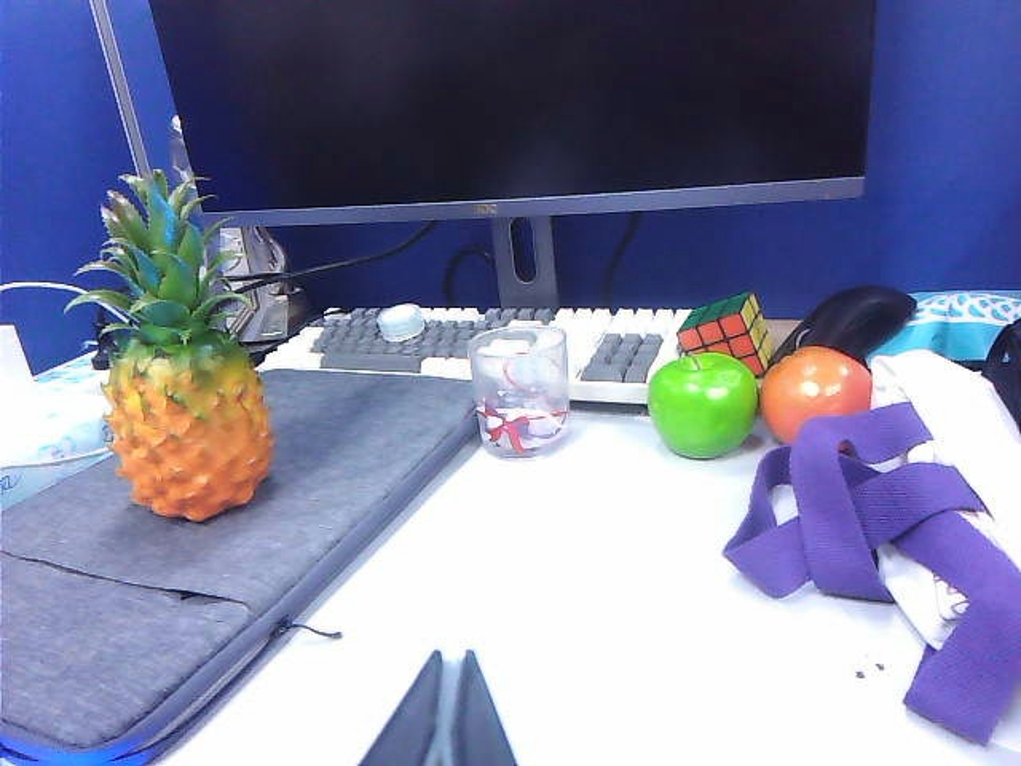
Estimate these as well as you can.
Prompt: With an aperture of 10cm, is the gripper too narrow for the glossy green apple? (yes/no)
Response: no

Prompt: To bring the pineapple to the glossy green apple, should the robot move it toward the left or the right side of the image?
Response: right

Prompt: The pineapple stays put; if you carried the smooth round orange fruit at (817,382) there, would you move it right or left across the image?
Response: left

Prompt: Given that the colorful puzzle cube at (728,326) won't move, must the pineapple go left or right to reach it?
Response: right

